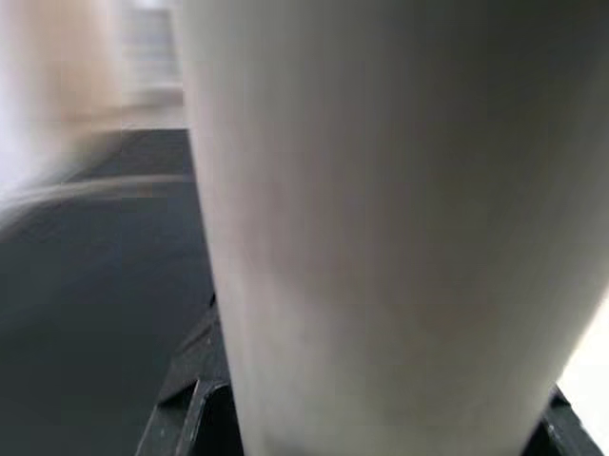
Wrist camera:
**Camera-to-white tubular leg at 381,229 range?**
0.043 metres

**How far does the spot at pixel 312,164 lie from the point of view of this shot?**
0.042 metres

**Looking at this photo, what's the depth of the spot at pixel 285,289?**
0.051 metres

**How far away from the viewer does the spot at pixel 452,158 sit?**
0.038 metres

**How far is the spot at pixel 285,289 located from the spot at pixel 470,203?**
0.025 metres

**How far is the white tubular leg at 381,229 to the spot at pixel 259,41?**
0.023 metres

